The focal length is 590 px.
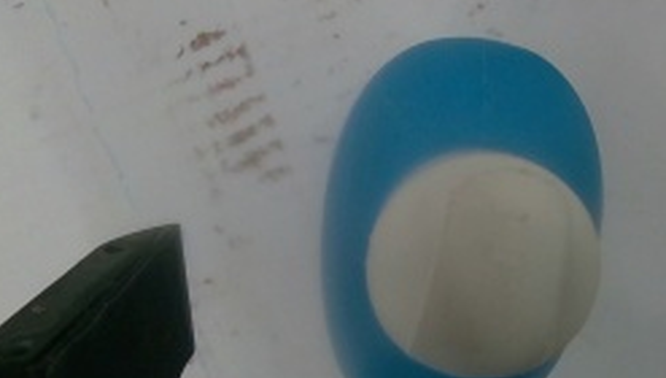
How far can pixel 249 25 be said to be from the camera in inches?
10.64

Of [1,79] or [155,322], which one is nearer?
[155,322]

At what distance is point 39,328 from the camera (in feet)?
0.222

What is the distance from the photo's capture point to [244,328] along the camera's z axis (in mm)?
288

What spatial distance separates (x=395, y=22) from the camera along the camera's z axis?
0.264 meters

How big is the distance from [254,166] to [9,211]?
12.2 centimetres

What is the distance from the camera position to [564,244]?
72mm

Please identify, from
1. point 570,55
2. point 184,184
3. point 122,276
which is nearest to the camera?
point 122,276

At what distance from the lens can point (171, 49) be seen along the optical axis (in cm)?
27.5

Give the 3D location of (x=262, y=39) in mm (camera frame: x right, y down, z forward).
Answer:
(-31, -67, 270)

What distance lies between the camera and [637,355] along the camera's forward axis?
0.271 meters

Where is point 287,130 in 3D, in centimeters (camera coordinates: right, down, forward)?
(-2.0, -2.7, 27.4)

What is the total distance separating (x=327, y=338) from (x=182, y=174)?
0.106 m

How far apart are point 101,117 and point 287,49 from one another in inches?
3.66

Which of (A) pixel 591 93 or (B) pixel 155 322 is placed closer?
(B) pixel 155 322

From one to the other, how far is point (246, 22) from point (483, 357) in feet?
0.729

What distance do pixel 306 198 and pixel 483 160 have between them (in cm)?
20.2

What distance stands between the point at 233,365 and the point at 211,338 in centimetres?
1.7

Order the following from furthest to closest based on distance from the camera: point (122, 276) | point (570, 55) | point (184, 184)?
point (184, 184) > point (570, 55) > point (122, 276)

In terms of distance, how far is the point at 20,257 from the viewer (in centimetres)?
29.5

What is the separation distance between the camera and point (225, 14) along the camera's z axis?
0.271 meters

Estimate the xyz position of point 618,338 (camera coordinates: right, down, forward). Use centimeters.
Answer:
(14.0, 7.3, 27.1)

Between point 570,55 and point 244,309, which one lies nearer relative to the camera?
point 570,55
